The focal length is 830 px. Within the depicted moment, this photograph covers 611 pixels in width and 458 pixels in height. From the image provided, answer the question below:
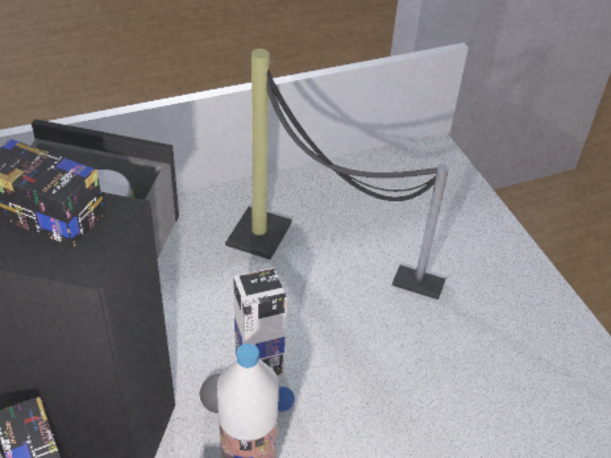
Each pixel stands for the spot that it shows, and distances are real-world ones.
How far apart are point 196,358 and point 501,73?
1.722 metres

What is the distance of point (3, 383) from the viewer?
118.7 cm

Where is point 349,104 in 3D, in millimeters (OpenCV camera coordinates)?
(97, -272, 1824)

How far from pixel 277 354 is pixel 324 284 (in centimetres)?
24.3

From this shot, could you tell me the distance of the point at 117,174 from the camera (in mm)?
1147

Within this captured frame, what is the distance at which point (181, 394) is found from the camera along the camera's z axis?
1453mm

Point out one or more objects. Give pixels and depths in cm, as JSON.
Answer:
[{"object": "bottle", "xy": [249, 417], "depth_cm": 117.7}]

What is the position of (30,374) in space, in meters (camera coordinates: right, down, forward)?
(-0.372, 0.198, 1.153)

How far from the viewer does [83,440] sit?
1.254 m

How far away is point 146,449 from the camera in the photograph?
1.308 m

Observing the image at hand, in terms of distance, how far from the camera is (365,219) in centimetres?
178.0

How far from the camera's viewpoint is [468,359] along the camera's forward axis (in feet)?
5.013

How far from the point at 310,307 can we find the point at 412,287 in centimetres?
20.7

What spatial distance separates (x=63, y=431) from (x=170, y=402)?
7.88 inches

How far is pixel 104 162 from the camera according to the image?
122.3 cm
